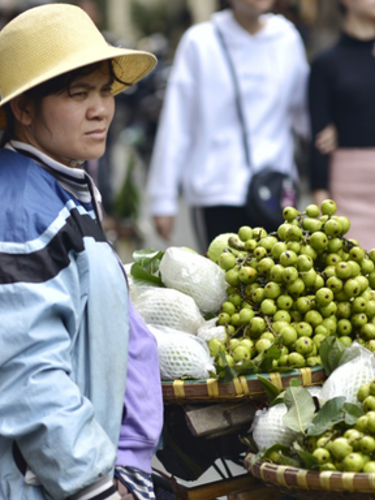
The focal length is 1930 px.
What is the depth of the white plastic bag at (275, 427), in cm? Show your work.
Edges: (275, 404), (288, 445)
Real span: about 9.6 cm
Span in pixels = sqrt((288 - 275)^2 + (445 - 404)^2) = 43 px
Depth = focal length * real span / span in pixels = 1930 * 9.6 / 43 = 430.9 cm
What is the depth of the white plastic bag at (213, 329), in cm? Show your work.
Edges: (197, 332), (226, 332)
Real span: about 7.4 cm
Span in pixels = 226 - 197 = 29 px
Depth = focal length * real span / span in pixels = 1930 * 7.4 / 29 = 492.5 cm
